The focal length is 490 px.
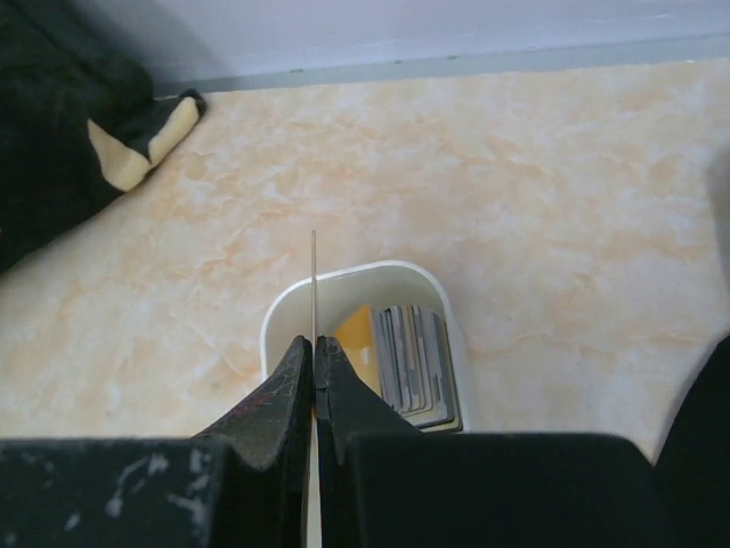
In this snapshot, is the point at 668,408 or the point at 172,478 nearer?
the point at 172,478

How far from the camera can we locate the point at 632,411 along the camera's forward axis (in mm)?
276

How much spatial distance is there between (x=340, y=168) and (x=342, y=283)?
147 millimetres

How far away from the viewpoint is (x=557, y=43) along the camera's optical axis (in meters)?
0.367

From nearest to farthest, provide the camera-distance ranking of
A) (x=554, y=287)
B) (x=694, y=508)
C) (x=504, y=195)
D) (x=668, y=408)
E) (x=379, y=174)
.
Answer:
(x=694, y=508) → (x=668, y=408) → (x=554, y=287) → (x=504, y=195) → (x=379, y=174)

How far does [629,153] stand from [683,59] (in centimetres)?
7.6

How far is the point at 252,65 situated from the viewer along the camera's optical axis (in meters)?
0.461

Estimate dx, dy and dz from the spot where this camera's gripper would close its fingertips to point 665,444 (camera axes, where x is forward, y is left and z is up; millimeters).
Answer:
(115, -170, -67)

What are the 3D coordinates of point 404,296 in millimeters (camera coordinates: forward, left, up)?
(269, -21, -12)

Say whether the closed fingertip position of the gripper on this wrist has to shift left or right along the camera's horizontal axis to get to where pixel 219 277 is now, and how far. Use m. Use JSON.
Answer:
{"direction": "left", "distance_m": 0.102}

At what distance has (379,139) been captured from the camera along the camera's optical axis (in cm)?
38.6

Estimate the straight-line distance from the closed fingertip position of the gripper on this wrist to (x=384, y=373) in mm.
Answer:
107

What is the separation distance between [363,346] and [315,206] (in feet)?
0.519

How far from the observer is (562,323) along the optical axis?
30.2 centimetres

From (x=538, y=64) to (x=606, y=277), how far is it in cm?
17.2

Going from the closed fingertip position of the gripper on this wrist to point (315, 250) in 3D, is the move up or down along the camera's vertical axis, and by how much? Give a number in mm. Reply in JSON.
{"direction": "up", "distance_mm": 39}

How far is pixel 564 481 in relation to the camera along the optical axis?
33 mm

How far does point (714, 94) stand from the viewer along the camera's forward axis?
321 millimetres

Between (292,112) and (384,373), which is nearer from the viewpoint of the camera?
(384,373)

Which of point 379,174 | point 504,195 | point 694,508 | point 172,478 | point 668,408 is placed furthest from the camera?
point 379,174

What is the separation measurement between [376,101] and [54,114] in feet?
0.841

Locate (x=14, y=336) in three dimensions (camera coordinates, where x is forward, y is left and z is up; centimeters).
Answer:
(43.9, 33.1, -5.8)

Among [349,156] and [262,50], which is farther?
[262,50]

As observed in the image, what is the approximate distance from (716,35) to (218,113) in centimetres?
38.2

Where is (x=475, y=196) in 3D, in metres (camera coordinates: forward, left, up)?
(0.346, -0.075, 0.053)

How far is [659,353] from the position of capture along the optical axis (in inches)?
11.11

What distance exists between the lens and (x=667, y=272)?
0.966 feet
